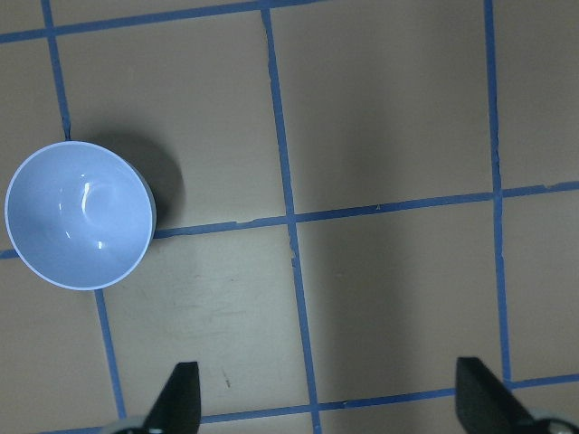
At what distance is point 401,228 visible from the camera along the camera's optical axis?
496 millimetres

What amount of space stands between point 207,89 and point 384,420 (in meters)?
0.456

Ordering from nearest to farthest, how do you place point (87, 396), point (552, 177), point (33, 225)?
point (33, 225) < point (552, 177) < point (87, 396)

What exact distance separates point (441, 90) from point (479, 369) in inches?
16.02

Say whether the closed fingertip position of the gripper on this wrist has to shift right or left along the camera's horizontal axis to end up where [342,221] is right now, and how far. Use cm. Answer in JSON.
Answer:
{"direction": "right", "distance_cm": 4.7}

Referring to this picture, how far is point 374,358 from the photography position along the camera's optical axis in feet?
1.697

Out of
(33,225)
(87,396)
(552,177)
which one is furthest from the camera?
(87,396)

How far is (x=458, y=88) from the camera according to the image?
1.557 ft

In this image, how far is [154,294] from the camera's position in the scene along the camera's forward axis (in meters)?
0.508

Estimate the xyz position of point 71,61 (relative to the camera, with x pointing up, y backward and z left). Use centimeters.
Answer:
(17.7, -47.3, 25.0)

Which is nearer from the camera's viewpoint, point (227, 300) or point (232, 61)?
point (232, 61)

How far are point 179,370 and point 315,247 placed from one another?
368 mm

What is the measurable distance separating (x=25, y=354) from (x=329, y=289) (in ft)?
1.264

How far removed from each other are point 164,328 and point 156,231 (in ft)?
0.398

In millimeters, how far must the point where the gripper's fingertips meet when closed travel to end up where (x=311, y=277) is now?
345

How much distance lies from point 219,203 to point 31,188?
19.7 cm

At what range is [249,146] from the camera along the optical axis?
48.5 centimetres

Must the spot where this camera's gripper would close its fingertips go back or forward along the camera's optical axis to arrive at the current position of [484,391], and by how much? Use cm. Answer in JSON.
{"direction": "back", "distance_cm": 3.6}

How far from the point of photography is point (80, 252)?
0.477 m

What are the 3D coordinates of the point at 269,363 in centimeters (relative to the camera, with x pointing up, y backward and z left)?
(-18.0, -51.9, 2.8)

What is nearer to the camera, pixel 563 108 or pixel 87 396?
pixel 563 108

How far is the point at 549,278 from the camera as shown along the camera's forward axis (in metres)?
0.503

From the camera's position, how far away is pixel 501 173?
487 millimetres

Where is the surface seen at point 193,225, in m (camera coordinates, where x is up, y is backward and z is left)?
(-0.008, -0.497, 0.117)

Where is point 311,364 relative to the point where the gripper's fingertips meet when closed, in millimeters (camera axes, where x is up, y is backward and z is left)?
(-123, -359, -12)

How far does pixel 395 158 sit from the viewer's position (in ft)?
1.592
